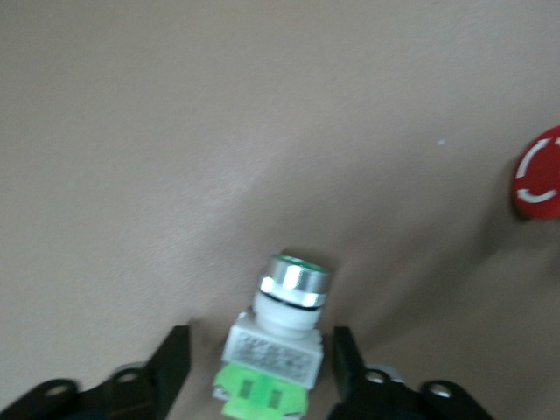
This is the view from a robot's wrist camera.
Looking at this photo, what's the depth of point x=87, y=376 (cm)? Round it. Just the number. 16
Which is farther away in this picture, point x=209, y=116 or point x=276, y=341? point x=209, y=116
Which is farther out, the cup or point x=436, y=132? Cup not visible.
Which is nearer to us in this shot, point x=292, y=113 or the green button? green button
